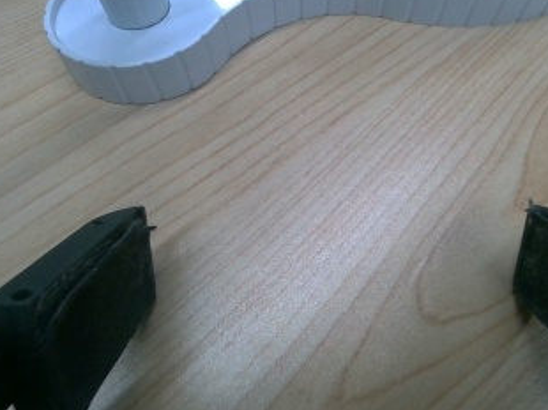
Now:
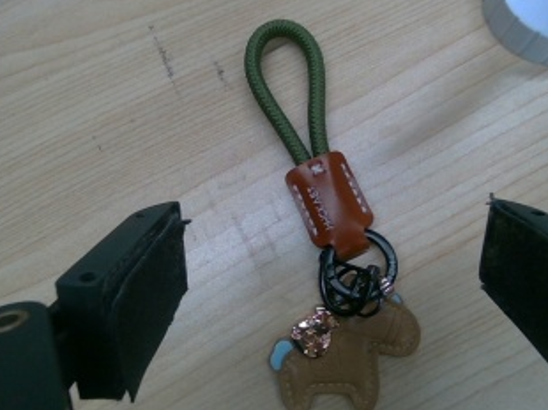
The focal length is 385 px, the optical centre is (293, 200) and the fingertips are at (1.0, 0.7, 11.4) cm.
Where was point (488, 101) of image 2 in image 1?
[56, 160]
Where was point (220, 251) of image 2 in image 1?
out of view
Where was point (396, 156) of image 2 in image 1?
out of view
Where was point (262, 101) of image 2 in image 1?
out of view
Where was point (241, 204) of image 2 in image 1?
out of view
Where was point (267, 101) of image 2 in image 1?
out of view
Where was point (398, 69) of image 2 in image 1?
out of view
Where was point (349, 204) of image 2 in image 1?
out of view
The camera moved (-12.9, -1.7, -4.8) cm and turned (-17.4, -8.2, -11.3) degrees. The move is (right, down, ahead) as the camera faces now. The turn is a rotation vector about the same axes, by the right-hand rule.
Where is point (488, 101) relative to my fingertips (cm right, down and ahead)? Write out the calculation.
Match in image 1: (56, 160)
Lens distortion: small
Corrected for the turn = (56, 160) rotated by (17.4, 8.2, 11.3) degrees = (132, -1)
Disparity in x = 132 - 488 = -356 px
Pixels from centre = 132 - 293 = -161 px
Depth = (focal length * move right - pixels from centre * move ahead) / disparity = (385 * (-12.9) - (-161) * (-4.8)) / (-356) = (-4966.5 - 772.8) / (-356) = -5739.3 / (-356) = 16.1 cm
Right of the camera = (x - centre x) * depth / focal length = (488 - 293) * 16.1 / 385 = 8.2 cm
Down from the camera = (y - centre y) * depth / focal length = (101 - 200) * 16.1 / 385 = -4.1 cm
Offset = (right, down, depth) - fingertips = (8.2, -4.1, 16.1) - (1.0, 0.7, 11.4) = (7.2, -4.8, 4.7) cm
Between the fingers? no
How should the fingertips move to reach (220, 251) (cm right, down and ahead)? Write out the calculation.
Match in image 1: out of view, so can't triangulate
Estimated depth ~ 15.8 cm
Right of the camera = (x - centre x) * depth / focal length = (220 - 293) * 15.8 / 385 = -3.0 cm
Down from the camera = (y - centre y) * depth / focal length = (251 - 200) * 15.8 / 385 = 2.1 cm
Offset = (right, down, depth) - fingertips = (-3.0, 2.1, 15.8) - (1.0, 0.7, 11.4) = (-4.0, 1.4, 4.4) cm
Between the fingers? no
